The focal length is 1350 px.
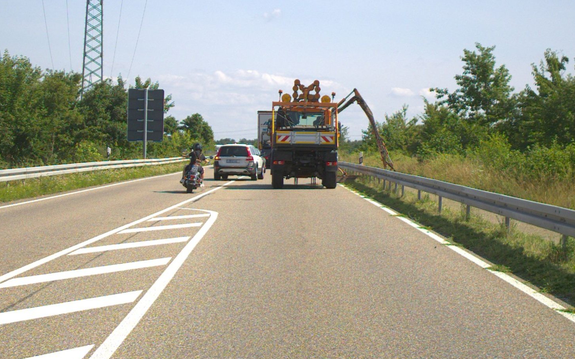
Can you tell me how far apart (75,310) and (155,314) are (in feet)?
2.48

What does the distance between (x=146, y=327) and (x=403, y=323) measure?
220 centimetres

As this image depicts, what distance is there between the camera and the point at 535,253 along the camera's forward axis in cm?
1741

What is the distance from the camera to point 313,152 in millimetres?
46102

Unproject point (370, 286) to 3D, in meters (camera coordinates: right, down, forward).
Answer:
(0.87, 1.12, 14.26)

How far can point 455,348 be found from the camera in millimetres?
10047

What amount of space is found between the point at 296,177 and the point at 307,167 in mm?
591

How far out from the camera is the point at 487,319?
1176 centimetres

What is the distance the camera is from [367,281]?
14.9 metres

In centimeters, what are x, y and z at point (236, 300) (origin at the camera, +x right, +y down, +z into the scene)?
(-50, 116, 1302)

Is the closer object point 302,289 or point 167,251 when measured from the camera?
point 302,289

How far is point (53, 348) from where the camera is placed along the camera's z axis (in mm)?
9885

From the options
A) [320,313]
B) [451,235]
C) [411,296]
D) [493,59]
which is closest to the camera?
[320,313]

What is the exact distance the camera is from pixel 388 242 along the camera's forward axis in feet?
66.9

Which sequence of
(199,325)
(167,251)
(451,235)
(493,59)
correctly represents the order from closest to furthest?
(199,325), (167,251), (451,235), (493,59)

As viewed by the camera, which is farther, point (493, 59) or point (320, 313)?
point (493, 59)

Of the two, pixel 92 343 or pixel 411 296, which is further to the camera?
pixel 411 296

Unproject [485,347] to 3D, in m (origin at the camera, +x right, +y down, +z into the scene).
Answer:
(1.48, 1.25, 10.13)

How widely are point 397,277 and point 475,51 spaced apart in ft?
178

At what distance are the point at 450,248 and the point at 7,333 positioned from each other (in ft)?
32.7

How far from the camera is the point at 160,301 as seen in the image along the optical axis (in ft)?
42.0

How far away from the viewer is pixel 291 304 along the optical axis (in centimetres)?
1267

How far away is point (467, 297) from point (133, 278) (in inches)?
148
